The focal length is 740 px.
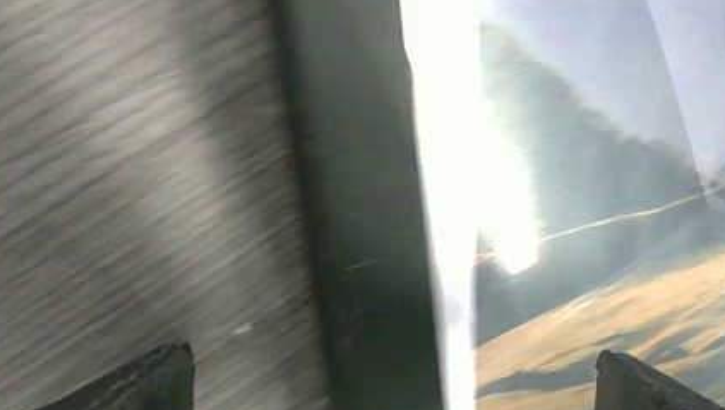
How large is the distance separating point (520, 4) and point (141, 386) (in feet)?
0.35

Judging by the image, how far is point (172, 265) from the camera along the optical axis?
0.479ft

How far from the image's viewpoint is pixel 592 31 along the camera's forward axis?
0.541ft

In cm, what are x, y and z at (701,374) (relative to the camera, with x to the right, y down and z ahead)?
(9.7, 4.8, 20.3)

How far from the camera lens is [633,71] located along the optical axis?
17.1 cm

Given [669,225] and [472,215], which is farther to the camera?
[669,225]

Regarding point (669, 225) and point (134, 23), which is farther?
point (669, 225)

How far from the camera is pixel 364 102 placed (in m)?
0.15

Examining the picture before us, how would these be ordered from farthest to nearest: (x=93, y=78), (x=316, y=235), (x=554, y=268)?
1. (x=554, y=268)
2. (x=316, y=235)
3. (x=93, y=78)

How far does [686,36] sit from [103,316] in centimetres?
14.3

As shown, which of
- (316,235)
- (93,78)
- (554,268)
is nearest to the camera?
(93,78)

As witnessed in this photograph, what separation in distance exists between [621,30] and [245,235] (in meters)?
0.10

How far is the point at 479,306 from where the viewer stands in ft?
0.56

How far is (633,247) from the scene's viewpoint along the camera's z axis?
0.18 meters

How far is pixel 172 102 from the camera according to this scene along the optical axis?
14.0 cm

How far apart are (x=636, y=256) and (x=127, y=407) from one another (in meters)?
0.13

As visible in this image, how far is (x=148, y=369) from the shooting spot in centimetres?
12.6

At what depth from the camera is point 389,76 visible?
0.497ft

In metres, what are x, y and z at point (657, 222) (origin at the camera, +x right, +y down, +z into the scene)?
(0.075, 0.004, 0.183)

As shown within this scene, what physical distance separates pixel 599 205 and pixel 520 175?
2.4 cm

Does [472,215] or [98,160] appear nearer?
[98,160]

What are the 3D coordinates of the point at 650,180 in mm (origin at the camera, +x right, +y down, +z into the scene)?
(71, -6, 180)

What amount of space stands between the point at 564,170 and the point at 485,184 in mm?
21
